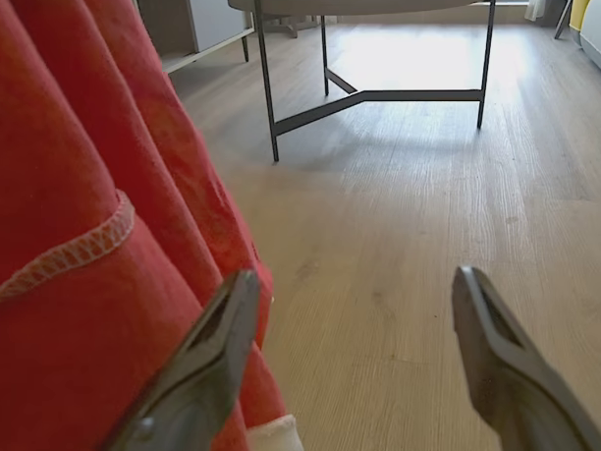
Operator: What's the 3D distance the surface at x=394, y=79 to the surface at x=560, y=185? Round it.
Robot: 107 cm
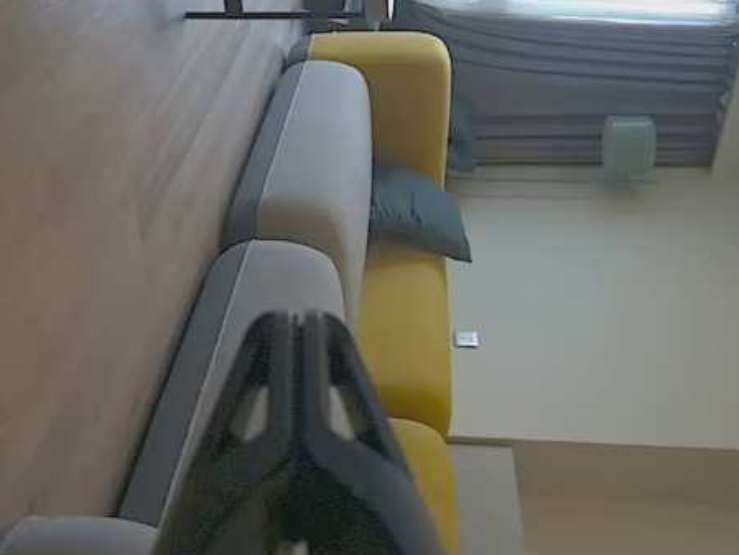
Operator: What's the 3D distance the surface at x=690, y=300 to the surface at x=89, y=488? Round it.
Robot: 255 cm
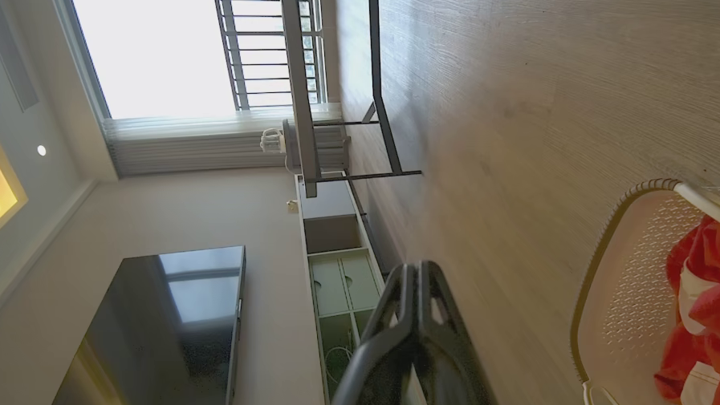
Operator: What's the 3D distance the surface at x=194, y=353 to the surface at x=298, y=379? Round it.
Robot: 48 cm
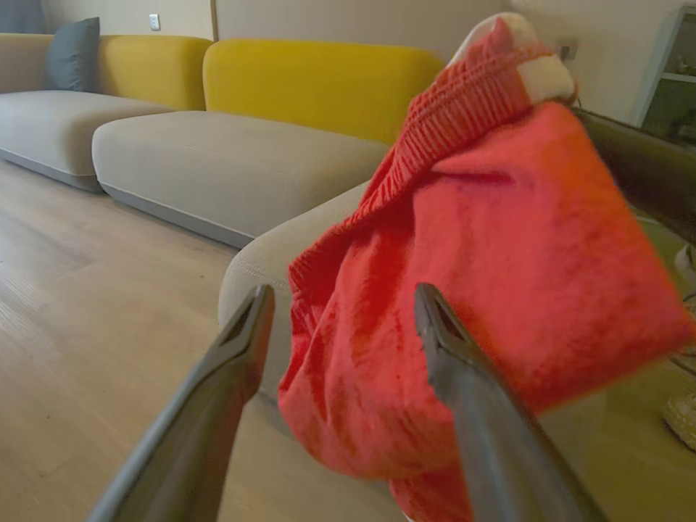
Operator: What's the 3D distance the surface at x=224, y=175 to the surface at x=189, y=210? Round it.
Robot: 24 cm
